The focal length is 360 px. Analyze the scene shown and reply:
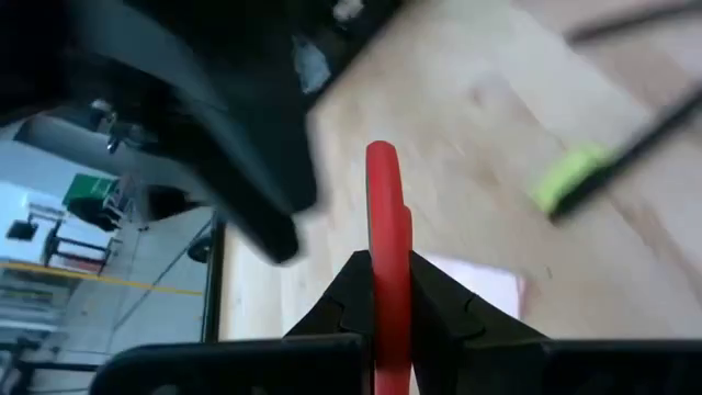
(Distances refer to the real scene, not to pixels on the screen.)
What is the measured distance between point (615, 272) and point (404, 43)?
34.1cm

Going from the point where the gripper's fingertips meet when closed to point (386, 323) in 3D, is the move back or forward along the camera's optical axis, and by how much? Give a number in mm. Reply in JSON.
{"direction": "back", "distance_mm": 28}

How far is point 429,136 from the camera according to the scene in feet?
1.103

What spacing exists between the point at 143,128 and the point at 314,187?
3.34 inches

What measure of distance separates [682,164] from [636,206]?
0.097 feet

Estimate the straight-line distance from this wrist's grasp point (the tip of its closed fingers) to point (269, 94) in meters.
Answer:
0.063

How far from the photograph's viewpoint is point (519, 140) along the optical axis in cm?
26.2

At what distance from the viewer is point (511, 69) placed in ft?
0.955

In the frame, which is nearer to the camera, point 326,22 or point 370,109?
point 370,109

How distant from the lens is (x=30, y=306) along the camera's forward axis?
3672mm

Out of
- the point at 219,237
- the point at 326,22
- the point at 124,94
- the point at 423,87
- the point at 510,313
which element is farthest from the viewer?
the point at 219,237

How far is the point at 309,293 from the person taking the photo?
390mm

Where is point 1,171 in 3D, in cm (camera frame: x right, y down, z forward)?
(-409.9, -34.5, 409.8)

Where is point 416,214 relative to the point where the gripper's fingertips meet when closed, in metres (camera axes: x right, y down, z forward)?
(0.045, -0.007, 0.204)

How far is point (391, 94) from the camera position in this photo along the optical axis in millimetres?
409

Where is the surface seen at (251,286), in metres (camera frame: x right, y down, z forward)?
(-0.143, 0.120, 0.497)

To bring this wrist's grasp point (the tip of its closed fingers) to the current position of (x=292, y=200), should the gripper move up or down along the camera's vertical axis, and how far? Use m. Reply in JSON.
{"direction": "up", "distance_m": 0.019}

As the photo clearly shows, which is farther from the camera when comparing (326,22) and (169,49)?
(326,22)

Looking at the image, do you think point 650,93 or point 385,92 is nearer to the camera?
point 650,93

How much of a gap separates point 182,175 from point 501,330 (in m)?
0.127

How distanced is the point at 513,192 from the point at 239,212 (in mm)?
197

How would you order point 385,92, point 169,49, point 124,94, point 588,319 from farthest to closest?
point 385,92 → point 588,319 → point 124,94 → point 169,49

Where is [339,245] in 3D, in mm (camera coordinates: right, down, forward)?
(-15, 47, 381)

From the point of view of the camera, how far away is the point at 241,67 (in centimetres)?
10.5

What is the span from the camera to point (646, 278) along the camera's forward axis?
0.178 metres

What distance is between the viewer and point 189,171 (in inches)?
5.39

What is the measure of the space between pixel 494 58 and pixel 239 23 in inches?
10.52
